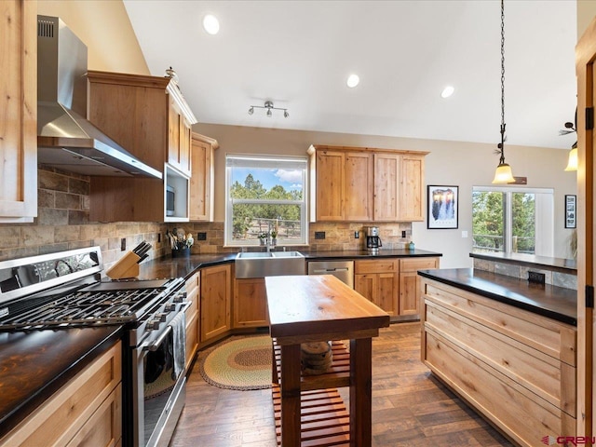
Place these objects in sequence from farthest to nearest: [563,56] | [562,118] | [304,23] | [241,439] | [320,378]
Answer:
[562,118] → [563,56] → [304,23] → [241,439] → [320,378]

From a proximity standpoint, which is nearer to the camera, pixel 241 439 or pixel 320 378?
pixel 320 378

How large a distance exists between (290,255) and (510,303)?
2.46 meters

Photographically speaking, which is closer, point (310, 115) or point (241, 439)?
point (241, 439)

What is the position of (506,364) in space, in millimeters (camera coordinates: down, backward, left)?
(871, -1583, -1285)

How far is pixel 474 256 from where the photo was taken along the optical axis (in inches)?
94.0

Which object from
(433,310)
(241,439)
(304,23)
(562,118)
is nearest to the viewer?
(241,439)

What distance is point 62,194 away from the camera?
1.66 m

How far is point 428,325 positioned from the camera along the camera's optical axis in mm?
2262

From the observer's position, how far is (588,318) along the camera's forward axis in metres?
1.17

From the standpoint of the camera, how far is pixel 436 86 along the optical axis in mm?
3436

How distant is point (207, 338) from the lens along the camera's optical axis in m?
2.72

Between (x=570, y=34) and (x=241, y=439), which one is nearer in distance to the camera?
(x=241, y=439)

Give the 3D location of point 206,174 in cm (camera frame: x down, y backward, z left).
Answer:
(-64, -336, 120)

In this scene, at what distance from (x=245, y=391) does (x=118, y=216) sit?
1727 mm

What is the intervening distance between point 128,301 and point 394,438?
1.83 meters

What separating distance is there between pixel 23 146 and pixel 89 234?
1.10 meters

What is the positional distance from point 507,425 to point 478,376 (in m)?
0.27

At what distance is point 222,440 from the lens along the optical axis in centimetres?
164

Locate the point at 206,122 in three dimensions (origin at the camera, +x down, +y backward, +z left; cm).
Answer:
(-145, -368, 131)

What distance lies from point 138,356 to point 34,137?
1.01 metres

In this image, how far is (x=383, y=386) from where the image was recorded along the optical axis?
2.18 m

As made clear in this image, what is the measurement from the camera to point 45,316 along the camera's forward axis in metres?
1.16
